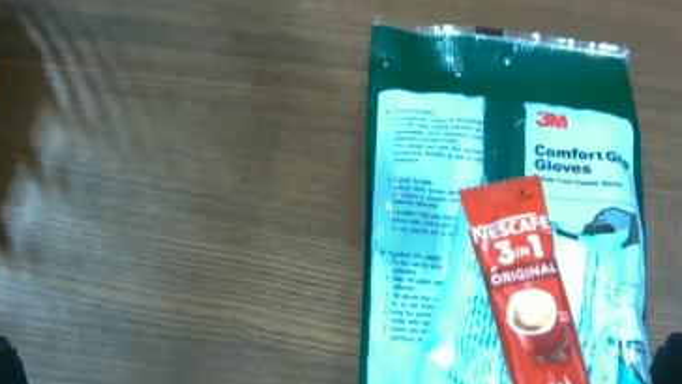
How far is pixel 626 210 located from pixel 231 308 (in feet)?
0.607

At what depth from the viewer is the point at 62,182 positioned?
274mm

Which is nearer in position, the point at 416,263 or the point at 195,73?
the point at 416,263

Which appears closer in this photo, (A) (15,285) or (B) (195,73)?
(A) (15,285)

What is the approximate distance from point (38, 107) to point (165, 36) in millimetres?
68

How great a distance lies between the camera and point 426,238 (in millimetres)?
267

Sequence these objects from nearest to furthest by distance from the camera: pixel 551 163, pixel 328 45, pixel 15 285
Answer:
pixel 15 285
pixel 551 163
pixel 328 45

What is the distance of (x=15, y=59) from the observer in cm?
28.7

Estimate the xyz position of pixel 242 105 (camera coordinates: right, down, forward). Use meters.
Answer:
(-0.047, -0.042, 0.292)

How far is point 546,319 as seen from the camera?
0.225 m

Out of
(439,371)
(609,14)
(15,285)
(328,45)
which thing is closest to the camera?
(439,371)

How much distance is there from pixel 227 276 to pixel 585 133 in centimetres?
18.0

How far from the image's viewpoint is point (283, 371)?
0.861 feet

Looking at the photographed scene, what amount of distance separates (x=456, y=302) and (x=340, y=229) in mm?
64

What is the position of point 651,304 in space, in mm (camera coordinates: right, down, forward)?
(146, 53, 287)

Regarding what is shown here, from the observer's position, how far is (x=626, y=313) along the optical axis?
0.868 feet

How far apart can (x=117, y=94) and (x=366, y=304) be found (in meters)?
0.152

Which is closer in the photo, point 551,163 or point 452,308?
point 452,308

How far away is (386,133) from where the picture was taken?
285mm

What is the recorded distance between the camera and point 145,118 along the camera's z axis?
28.6 cm

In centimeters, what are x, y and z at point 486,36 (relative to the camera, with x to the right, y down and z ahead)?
(7.6, -8.2, 31.6)

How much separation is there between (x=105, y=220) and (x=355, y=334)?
12.1 centimetres

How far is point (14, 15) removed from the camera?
293 millimetres
